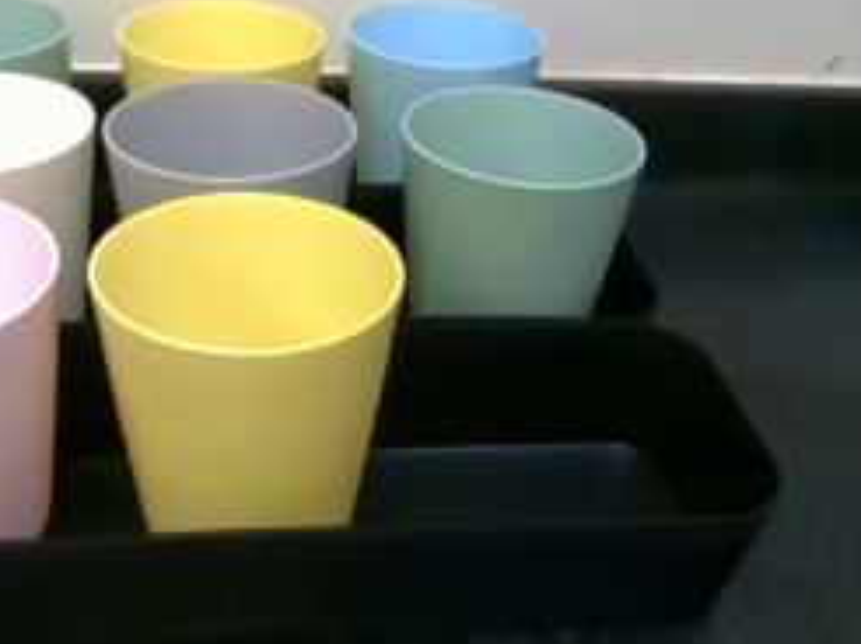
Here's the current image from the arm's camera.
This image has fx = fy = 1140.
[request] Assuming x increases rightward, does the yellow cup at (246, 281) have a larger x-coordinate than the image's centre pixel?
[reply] No
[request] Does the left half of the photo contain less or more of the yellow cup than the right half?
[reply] More
